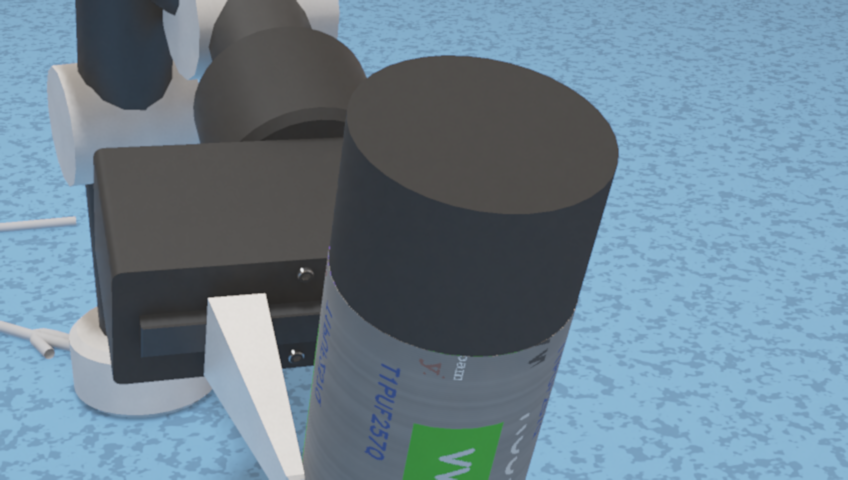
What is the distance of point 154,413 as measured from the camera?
617 millimetres

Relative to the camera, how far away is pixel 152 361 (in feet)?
1.278

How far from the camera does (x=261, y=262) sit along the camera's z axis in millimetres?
376

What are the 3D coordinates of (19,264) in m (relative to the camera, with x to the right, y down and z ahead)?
(-0.245, 0.015, 0.777)

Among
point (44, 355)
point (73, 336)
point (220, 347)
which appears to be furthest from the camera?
point (44, 355)

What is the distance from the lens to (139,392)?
2.003 ft

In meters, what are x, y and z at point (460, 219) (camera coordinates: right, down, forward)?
(0.007, -0.004, 0.258)

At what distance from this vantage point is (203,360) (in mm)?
395

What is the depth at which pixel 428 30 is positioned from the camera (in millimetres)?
1293

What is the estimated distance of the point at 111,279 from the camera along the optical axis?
36.6cm

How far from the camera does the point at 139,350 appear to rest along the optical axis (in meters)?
0.385

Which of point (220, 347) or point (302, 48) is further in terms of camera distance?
point (302, 48)

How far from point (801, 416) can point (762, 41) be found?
717 mm

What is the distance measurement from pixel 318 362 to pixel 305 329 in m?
0.077

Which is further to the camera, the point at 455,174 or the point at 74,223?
the point at 74,223

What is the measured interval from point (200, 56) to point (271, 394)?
7.81 inches

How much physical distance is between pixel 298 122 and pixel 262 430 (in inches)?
4.60

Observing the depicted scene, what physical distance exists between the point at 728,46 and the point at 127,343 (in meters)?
0.977

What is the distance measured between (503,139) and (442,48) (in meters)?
0.969

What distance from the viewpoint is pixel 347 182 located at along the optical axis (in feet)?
0.905

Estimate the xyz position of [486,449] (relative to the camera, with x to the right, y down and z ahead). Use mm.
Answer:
(15, 50, 304)

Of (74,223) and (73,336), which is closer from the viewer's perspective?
(73,336)

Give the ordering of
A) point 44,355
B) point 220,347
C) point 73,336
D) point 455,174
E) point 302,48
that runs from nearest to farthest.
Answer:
point 455,174 < point 220,347 < point 302,48 < point 73,336 < point 44,355
